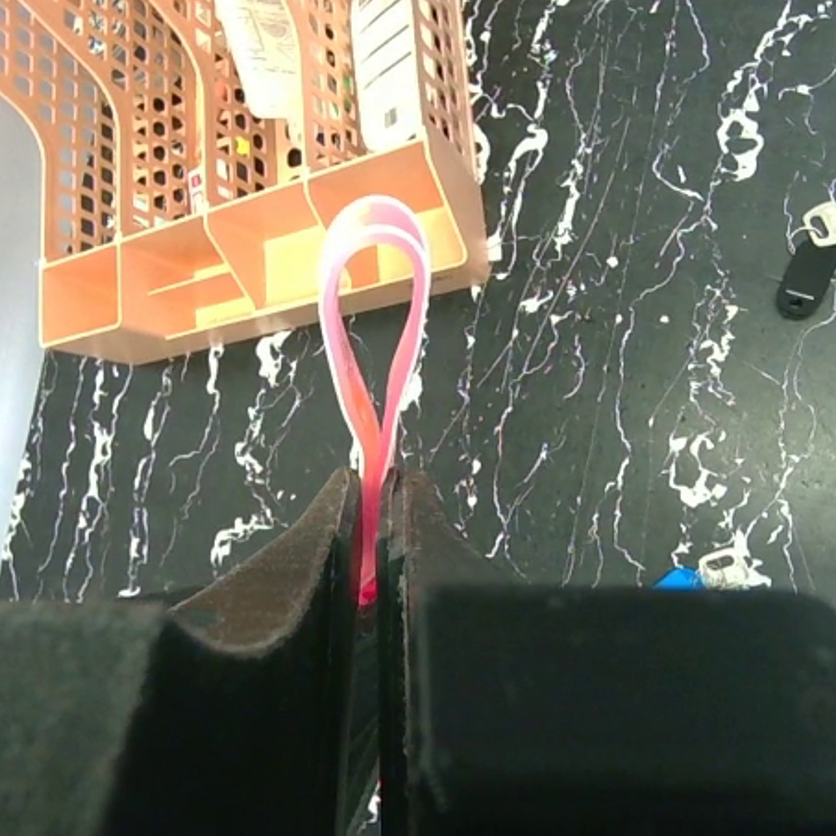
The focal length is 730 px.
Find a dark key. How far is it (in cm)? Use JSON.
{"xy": [807, 280], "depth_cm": 39.1}
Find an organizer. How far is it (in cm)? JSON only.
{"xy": [100, 41], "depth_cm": 53.1}
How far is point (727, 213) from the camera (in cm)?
42.1
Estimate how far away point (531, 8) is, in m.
0.494
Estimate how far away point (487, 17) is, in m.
0.509
